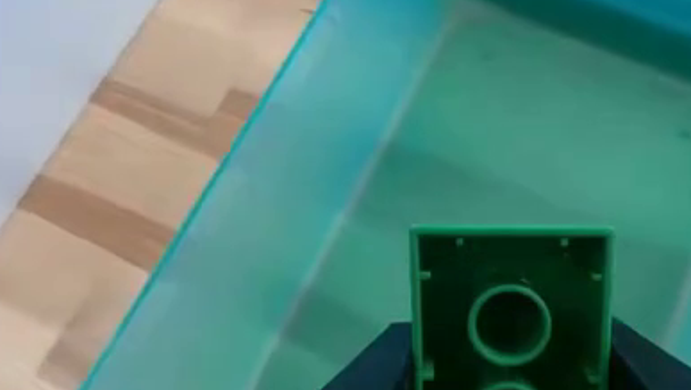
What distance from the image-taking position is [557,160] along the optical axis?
0.186 m

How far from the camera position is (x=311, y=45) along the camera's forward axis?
0.471 ft

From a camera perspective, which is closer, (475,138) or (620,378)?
(620,378)

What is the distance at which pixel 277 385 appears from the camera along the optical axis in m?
0.179

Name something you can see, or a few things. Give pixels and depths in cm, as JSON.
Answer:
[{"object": "green block", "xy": [511, 353], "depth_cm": 8.5}, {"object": "green bin", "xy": [216, 310], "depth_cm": 15.7}]

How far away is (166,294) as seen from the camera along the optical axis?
0.131 metres

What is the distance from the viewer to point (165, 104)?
0.733 feet

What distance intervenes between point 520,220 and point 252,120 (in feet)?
0.304

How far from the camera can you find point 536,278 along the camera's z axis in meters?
0.088

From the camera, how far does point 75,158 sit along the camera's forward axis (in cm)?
22.2

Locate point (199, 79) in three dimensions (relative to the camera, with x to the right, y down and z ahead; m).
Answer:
(-0.051, -0.041, 0.225)

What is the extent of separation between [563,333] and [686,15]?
134 mm

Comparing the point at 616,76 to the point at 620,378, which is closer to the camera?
the point at 620,378

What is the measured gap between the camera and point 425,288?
92mm

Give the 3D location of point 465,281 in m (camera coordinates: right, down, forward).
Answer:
(0.019, 0.014, 0.091)

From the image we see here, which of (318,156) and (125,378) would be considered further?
(318,156)

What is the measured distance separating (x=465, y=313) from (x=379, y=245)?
0.098 metres

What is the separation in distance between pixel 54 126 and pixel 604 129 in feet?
0.634
